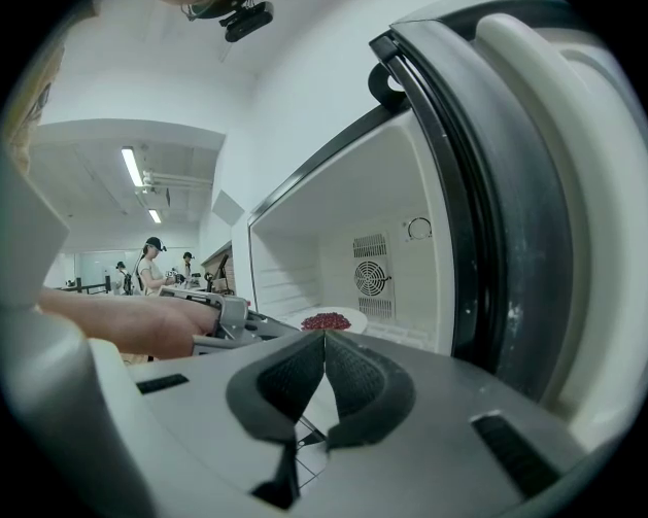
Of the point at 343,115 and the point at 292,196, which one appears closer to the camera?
the point at 292,196

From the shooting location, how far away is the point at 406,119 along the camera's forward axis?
0.262ft

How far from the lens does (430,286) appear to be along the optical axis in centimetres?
25.0

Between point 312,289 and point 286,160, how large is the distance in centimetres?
55.4

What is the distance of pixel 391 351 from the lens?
72 mm

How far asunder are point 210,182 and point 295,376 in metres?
3.522

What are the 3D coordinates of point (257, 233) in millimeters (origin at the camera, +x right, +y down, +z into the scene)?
(-161, -61, 354)

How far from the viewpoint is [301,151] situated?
0.526 m

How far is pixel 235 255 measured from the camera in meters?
1.107

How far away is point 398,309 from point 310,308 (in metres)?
0.237

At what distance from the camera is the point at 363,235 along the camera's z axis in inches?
13.87

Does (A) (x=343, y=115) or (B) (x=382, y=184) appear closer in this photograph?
(B) (x=382, y=184)

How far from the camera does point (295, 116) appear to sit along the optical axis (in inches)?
21.54

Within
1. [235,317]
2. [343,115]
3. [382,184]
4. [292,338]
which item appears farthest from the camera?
[343,115]

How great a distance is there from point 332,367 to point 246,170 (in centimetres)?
114.7

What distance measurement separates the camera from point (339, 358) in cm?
8.8

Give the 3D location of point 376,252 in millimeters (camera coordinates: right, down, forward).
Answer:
(115, -13, 330)
